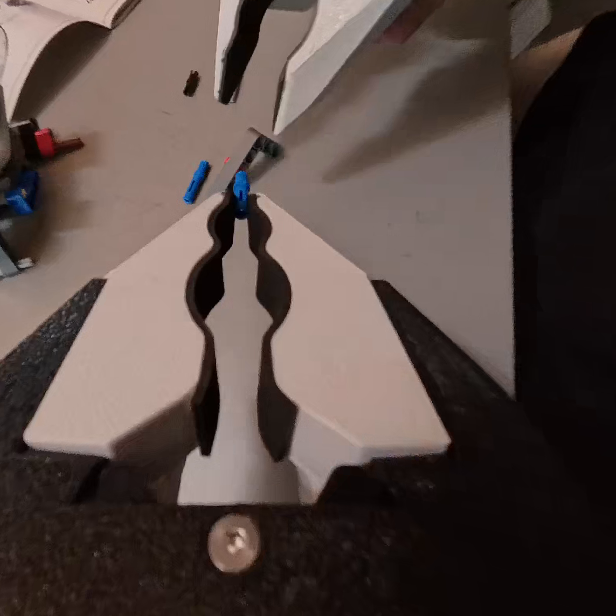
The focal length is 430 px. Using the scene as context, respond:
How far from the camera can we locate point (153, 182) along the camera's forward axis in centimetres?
21.3

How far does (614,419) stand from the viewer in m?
0.15

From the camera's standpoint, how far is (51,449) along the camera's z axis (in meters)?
0.06

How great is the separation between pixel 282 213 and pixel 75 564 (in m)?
0.09

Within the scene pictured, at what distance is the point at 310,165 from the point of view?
0.21 m

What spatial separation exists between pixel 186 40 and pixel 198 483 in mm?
249

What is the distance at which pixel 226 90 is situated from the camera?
16.4 cm

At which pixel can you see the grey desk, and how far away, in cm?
(82, 223), 21.0 cm

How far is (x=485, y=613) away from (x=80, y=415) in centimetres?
5.6

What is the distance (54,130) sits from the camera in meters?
0.23

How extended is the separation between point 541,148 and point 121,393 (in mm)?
196

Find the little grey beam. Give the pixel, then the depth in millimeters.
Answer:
[255,153], 205 millimeters

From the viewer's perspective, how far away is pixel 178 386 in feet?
0.24

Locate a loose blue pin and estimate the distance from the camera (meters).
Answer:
(198, 175), 0.205 meters

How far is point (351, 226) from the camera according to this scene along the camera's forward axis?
193 millimetres

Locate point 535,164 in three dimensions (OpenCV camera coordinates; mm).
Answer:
(93, -62, 194)

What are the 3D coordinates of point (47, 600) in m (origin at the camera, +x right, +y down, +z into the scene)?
(-0.028, 0.030, 0.046)
